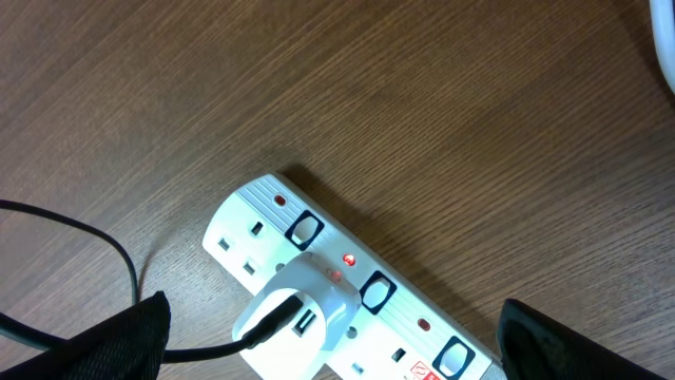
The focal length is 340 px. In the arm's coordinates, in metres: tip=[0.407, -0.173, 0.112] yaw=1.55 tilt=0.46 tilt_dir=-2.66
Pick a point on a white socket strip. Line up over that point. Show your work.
White socket strip: at (387, 348)
Spot straight below the gripper: (380, 240)
Gap right in the picture ~ 0.007 m
Gap up in the picture ~ -0.056 m
Picture right, in the arm's axes = (cos(yaw), sin(yaw)) = (cos(1.55), sin(1.55)) = (0.021, 1.000)
Picture up, in the arm's axes = (-sin(yaw), cos(yaw)) = (-1.000, 0.021)
Move = gap right * picture right + gap up * picture up = 0.007 * (0.021, 1.000) + (-0.056) * (-1.000, 0.021) = (0.056, 0.006) m
Target = tip + move = (0.407, -0.173) + (0.056, 0.006) = (0.463, -0.167) m
Distance to move = sqrt(0.056**2 + 0.006**2) = 0.056 m
Lined up already (within 0.02 m)? 0.056 >= 0.02, so no
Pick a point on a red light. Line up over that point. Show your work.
Red light: at (350, 260)
Spot straight below the gripper: (380, 240)
Gap right in the picture ~ -0.015 m
Gap up in the picture ~ -0.008 m
Picture right, in the arm's axes = (cos(yaw), sin(yaw)) = (cos(1.55), sin(1.55)) = (0.021, 1.000)
Picture up, in the arm's axes = (-sin(yaw), cos(yaw)) = (-1.000, 0.021)
Move = gap right * picture right + gap up * picture up = -0.015 * (0.021, 1.000) + (-0.008) * (-1.000, 0.021) = (0.008, -0.015) m
Target = tip + move = (0.407, -0.173) + (0.008, -0.015) = (0.415, -0.188) m
Distance to move = sqrt(0.008**2 + (-0.015)**2) = 0.017 m
Lined up already (within 0.02 m)? 0.017 < 0.02, so yes
